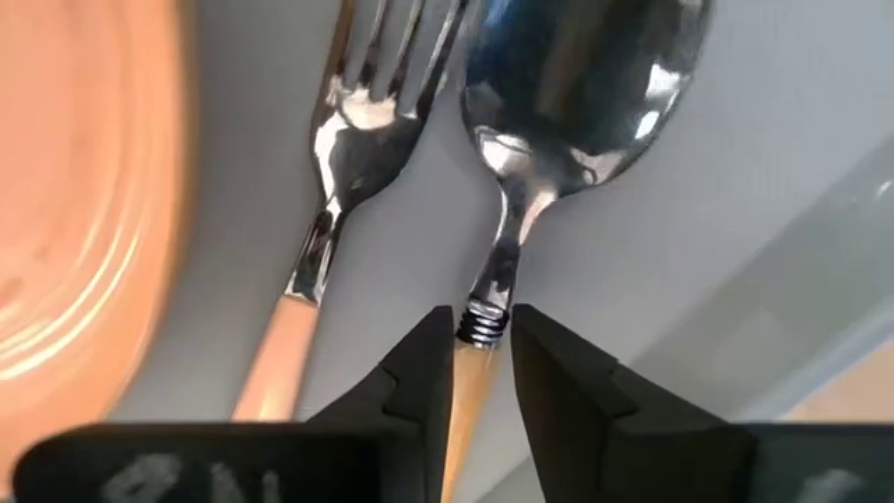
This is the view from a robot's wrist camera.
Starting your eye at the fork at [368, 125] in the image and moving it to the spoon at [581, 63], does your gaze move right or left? Right.
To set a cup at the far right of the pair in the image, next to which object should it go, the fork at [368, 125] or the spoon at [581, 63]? The spoon.
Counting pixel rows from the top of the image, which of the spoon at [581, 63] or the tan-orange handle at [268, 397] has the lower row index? The spoon.
